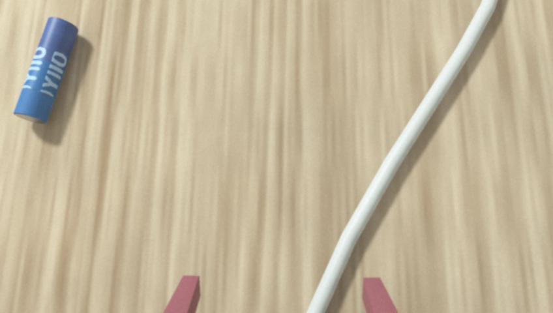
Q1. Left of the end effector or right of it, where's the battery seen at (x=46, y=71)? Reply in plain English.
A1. Relative to my fingers, the battery seen at (x=46, y=71) is on my left.

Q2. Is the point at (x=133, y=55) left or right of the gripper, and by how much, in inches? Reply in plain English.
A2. Centering the tool tip on the point at (x=133, y=55) calls for a sideways translation of 2.9 inches to the left.

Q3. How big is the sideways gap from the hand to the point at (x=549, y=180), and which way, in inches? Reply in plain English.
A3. The side offset from the fingertips to the point at (x=549, y=180) works out to 4.4 inches to the right.

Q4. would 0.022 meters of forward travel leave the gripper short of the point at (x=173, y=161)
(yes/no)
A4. yes

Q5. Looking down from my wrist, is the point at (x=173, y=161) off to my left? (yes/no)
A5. yes

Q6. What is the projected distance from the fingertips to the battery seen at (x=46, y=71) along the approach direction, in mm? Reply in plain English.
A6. The battery seen at (x=46, y=71) lies ahead of the gripper tips, along the gripper axis, by 63 millimeters.

